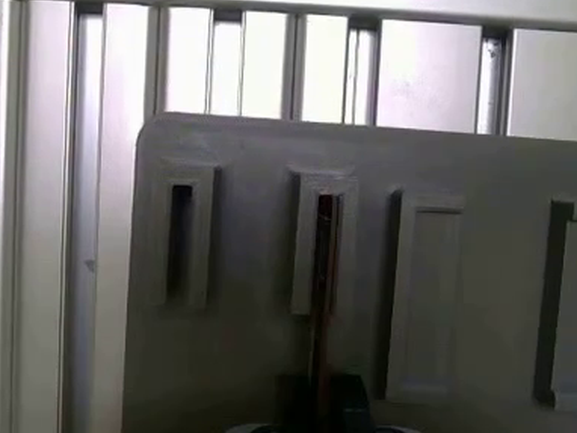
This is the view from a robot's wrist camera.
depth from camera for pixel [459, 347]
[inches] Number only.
6.7

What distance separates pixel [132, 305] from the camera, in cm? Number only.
16.6

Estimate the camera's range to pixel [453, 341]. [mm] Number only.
170

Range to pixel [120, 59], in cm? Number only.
16.9

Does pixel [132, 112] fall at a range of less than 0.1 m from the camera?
No.

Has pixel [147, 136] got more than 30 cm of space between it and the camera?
No.

